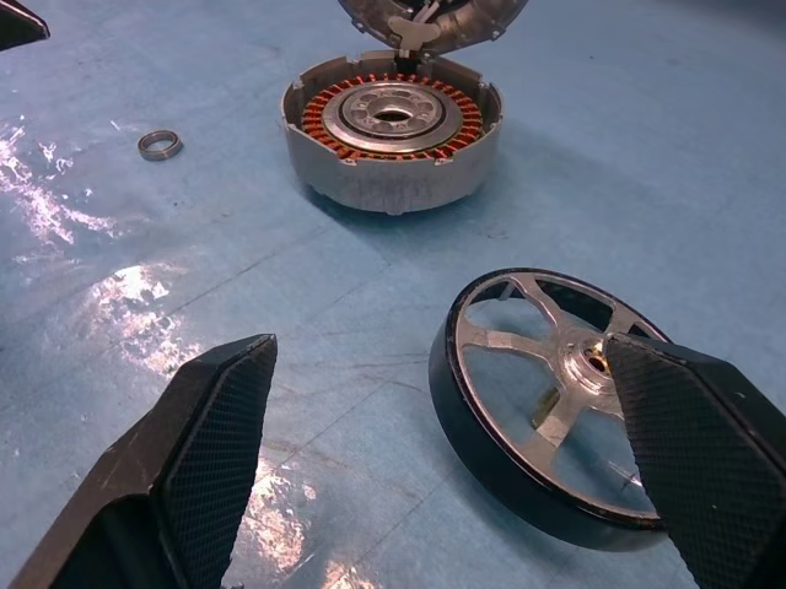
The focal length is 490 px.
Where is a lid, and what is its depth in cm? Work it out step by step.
Position in the image: (435, 27)
Edges: (356, 27), (505, 27)
Size in the image = 505 − 356 = 149 px
Actual size ≈ 6.9 cm
Depth = focal length × actual size ÷ size in the image = 490 × 6.9 ÷ 149 = 22.7 cm
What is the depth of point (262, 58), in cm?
30.3
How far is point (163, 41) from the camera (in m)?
0.319
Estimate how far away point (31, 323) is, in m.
0.173
